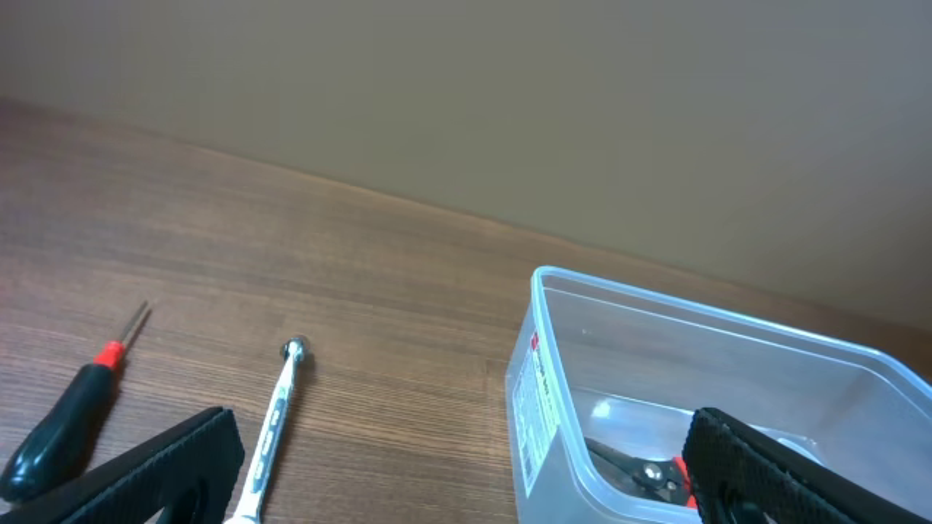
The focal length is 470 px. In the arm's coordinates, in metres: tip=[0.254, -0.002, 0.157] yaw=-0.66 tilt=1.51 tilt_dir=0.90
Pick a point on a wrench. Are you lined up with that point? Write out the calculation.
Wrench: at (296, 347)
Where the gripper would land if lowered vertically: below the image
Gap right in the image ≈ -0.073 m
Gap up in the image ≈ 0.177 m
Image right, in the arm's axes = (cos(yaw), sin(yaw)) = (cos(-0.66), sin(-0.66)) = (0.790, -0.613)
Image up, in the arm's axes = (-sin(yaw), cos(yaw)) = (0.613, 0.790)
Move = gap right * image right + gap up * image up = -0.073 * (0.790, -0.613) + 0.177 * (0.613, 0.790) = (0.051, 0.185) m
Goal = tip + move = (0.254, -0.002) + (0.051, 0.185) = (0.305, 0.183) m
Distance to move = sqrt(0.051^2 + 0.185^2) = 0.192 m
Lined up (within 0.02 m)? 0.192 >= 0.02, so no
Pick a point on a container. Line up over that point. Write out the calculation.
Container: at (632, 355)
Where the gripper would land if lowered vertically: below the image
Gap right in the image ≈ 0.173 m
Gap up in the image ≈ 0.223 m
Image right, in the arm's axes = (cos(yaw), sin(yaw)) = (cos(-0.66), sin(-0.66)) = (0.790, -0.613)
Image up, in the arm's axes = (-sin(yaw), cos(yaw)) = (0.613, 0.790)
Move = gap right * image right + gap up * image up = 0.173 * (0.790, -0.613) + 0.223 * (0.613, 0.790) = (0.273, 0.070) m
Goal = tip + move = (0.254, -0.002) + (0.273, 0.070) = (0.527, 0.068) m
Distance to move = sqrt(0.273^2 + 0.070^2) = 0.282 m
Already lined up (within 0.02 m)? 0.282 >= 0.02, so no
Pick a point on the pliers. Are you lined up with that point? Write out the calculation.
Pliers: at (648, 479)
Where the gripper would land if lowered vertically: below the image
Gap right in the image ≈ 0.170 m
Gap up in the image ≈ 0.132 m
Image right, in the arm's axes = (cos(yaw), sin(yaw)) = (cos(-0.66), sin(-0.66)) = (0.790, -0.613)
Image up, in the arm's axes = (-sin(yaw), cos(yaw)) = (0.613, 0.790)
Move = gap right * image right + gap up * image up = 0.170 * (0.790, -0.613) + 0.132 * (0.613, 0.790) = (0.215, 0.000) m
Goal = tip + move = (0.254, -0.002) + (0.215, 0.000) = (0.469, -0.002) m
Distance to move = sqrt(0.215^2 + 0.000^2) = 0.215 m
Lined up (within 0.02 m)? 0.215 >= 0.02, so no
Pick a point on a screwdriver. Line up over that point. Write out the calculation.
Screwdriver: at (50, 453)
Where the gripper would land if lowered vertically: below the image
Gap right in the image ≈ -0.155 m
Gap up in the image ≈ 0.077 m
Image right, in the arm's axes = (cos(yaw), sin(yaw)) = (cos(-0.66), sin(-0.66)) = (0.790, -0.613)
Image up, in the arm's axes = (-sin(yaw), cos(yaw)) = (0.613, 0.790)
Move = gap right * image right + gap up * image up = -0.155 * (0.790, -0.613) + 0.077 * (0.613, 0.790) = (-0.075, 0.156) m
Goal = tip + move = (0.254, -0.002) + (-0.075, 0.156) = (0.179, 0.154) m
Distance to move = sqrt((-0.075)^2 + 0.156^2) = 0.173 m
Already lined up (within 0.02 m)? 0.173 >= 0.02, so no
